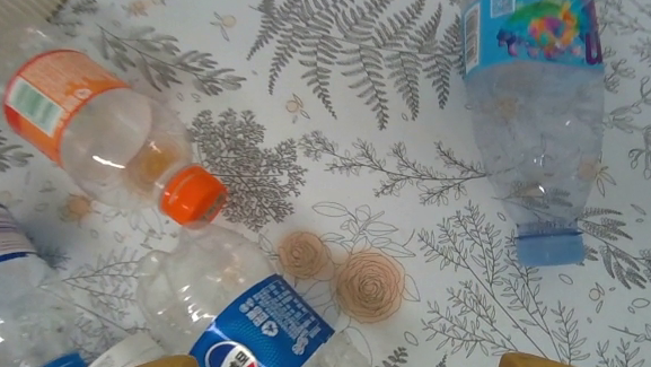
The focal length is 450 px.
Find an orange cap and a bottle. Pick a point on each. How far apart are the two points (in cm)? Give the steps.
Orange cap: pixel (193, 198), depth ~ 21.9 cm
Bottle: pixel (531, 43), depth ~ 20.5 cm
Gap across the image ~ 17.7 cm
Depth gap = 21.9 - 20.5 = 1.4 cm
Straight-line distance = sqrt(gap across the image**2 + depth gap**2) = sqrt(17.7**2 + 1.4**2) = 17.8 cm
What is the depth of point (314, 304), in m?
0.247
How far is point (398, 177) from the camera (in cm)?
25.6
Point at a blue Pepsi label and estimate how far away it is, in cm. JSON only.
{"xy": [5, 241], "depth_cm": 22.8}
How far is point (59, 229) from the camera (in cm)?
26.7
